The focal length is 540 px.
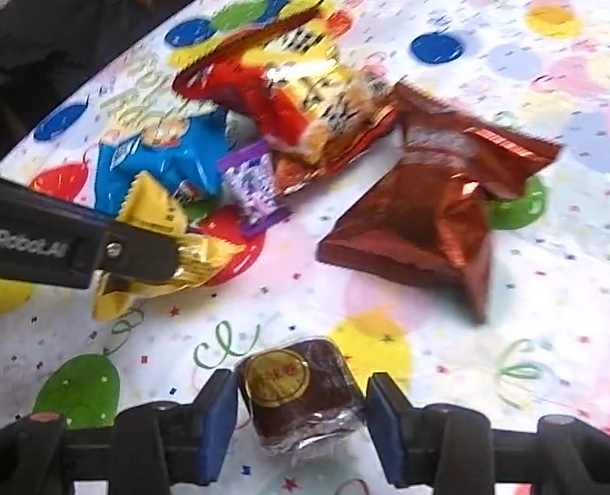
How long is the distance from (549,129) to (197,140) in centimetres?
19.4

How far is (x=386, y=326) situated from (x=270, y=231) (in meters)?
0.077

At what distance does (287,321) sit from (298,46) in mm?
130

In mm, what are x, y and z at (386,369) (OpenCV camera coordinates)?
(32, 48, 210)

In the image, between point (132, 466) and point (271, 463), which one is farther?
point (271, 463)

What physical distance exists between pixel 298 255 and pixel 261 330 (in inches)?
1.65

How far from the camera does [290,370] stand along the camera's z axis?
0.140 metres

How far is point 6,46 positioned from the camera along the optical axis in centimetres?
45.0

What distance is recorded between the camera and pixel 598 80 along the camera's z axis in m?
0.309

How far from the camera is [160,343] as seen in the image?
23.1cm

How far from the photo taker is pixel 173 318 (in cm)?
23.8

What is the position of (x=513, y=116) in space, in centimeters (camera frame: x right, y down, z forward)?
(12.2, -7.7, 29.5)

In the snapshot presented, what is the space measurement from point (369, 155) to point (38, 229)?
200 mm

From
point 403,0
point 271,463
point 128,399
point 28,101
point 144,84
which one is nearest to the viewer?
point 271,463

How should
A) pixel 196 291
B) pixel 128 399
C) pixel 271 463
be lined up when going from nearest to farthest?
pixel 271 463 → pixel 128 399 → pixel 196 291

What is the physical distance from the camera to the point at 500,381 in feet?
0.653

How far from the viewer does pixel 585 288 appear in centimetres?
21.8

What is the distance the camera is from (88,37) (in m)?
0.500

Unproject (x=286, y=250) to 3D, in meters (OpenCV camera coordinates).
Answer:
(-0.009, 0.001, 0.255)

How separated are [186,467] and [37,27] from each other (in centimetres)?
52.0

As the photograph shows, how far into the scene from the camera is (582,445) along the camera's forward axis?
0.262 ft

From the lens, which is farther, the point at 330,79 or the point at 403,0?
the point at 403,0

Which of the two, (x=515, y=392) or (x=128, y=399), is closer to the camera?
(x=515, y=392)
